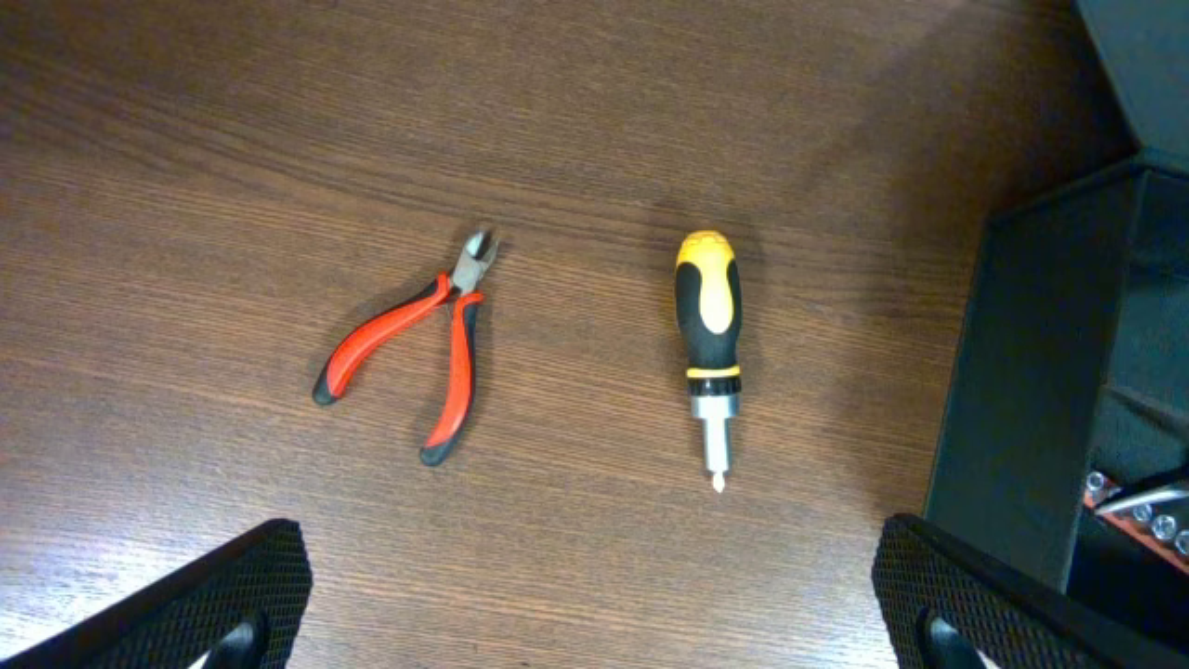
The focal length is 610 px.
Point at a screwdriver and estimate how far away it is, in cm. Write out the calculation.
Pixel: (708, 272)
Edge pixels: (707, 231), (707, 469)
Apparent size = 469 - 231 = 238 px
Physical size ≈ 11.0 cm
Distance from the camera = focal length * physical size / apparent size = 610 * 11.0 / 238 = 28.2 cm
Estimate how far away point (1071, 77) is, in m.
0.32
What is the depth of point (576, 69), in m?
0.31
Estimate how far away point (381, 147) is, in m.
0.30
